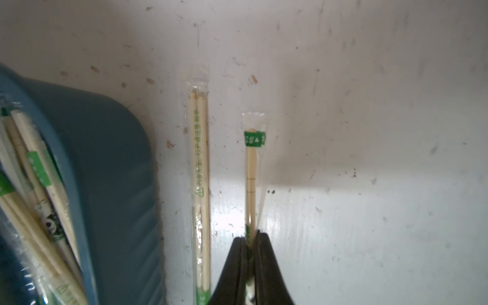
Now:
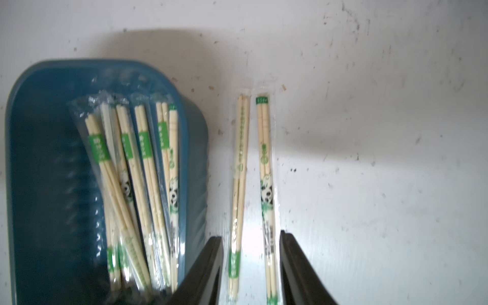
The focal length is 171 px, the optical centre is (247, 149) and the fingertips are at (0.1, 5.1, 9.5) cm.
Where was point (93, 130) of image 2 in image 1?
out of view
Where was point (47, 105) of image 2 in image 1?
out of view
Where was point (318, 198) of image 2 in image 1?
[303, 225]
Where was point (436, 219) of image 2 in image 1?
[445, 244]
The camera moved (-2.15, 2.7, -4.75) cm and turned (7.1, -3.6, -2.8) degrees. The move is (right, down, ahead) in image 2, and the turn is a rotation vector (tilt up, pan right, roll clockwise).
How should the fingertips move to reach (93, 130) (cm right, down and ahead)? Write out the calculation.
Same point in image 1: out of view, so can't triangulate
Depth ≈ 18.2 cm
Right of the camera = (x - centre x) × depth / focal length = (93 - 247) × 18.2 / 171 = -16.4 cm
Down from the camera = (y - centre y) × depth / focal length = (130 - 149) × 18.2 / 171 = -2.0 cm
Offset = (right, down, depth) - fingertips = (-16.4, -2.0, 18.2) - (0.1, 5.1, 9.5) = (-16.5, -7.1, 8.7) cm
If I closed now, would that point be between the fingertips? no
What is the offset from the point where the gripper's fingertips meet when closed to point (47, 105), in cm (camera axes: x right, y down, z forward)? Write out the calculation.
Same point in image 1: out of view, so can't triangulate
Depth ≈ 15.3 cm
Right of the camera ≈ -17.9 cm
Down from the camera ≈ -3.7 cm
Offset = (right, down, depth) - fingertips = (-17.9, -3.7, 15.3) - (0.1, 5.1, 9.5) = (-18.0, -8.8, 5.8) cm
If I closed now, would that point be between the fingertips? no
